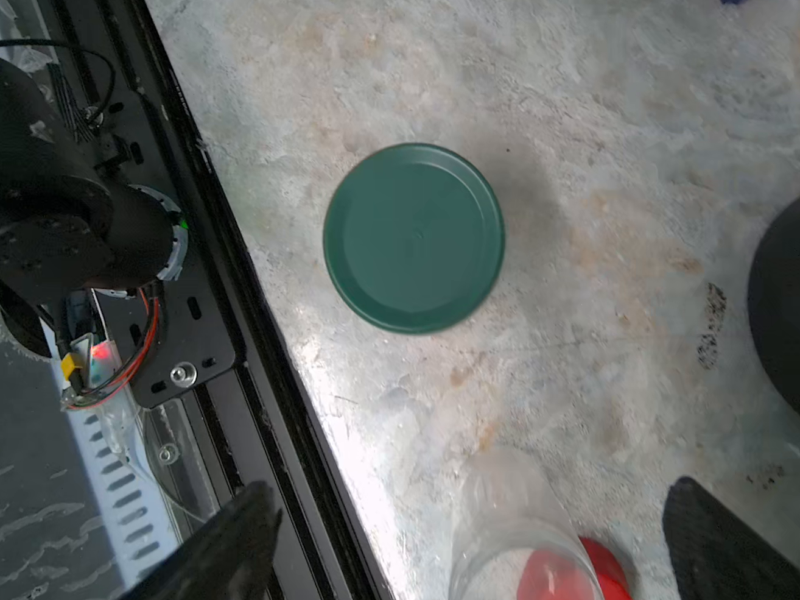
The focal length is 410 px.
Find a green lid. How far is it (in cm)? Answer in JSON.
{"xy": [412, 237], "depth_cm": 18.3}
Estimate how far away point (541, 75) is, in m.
0.310
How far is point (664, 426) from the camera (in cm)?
28.5
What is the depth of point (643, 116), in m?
0.308
